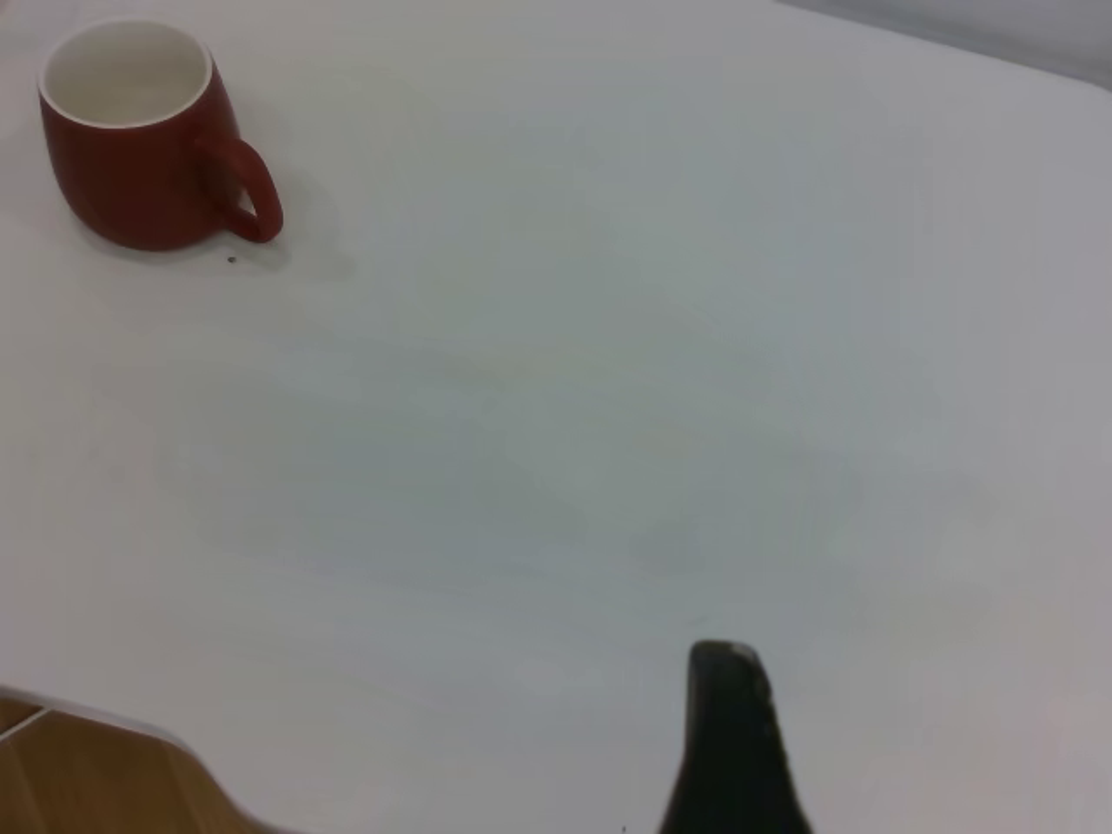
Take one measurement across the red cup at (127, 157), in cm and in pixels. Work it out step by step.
Actual size ≈ 9.4 cm
Opposite edges: (61, 190), (230, 108)
Size in the image = √((230 - 61)² + (190 - 108)²) = 188 px
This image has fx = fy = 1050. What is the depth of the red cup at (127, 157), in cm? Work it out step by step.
Distance from the camera = focal length × actual size / size in the image = 1050 × 9.4 / 188 = 52.5 cm
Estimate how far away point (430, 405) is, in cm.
53.5
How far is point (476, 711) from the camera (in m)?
0.46
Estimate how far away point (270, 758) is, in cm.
44.2
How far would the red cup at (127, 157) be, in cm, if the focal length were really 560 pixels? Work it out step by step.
Distance from the camera = focal length × actual size / size in the image = 560 × 9.4 / 188 = 28.0 cm
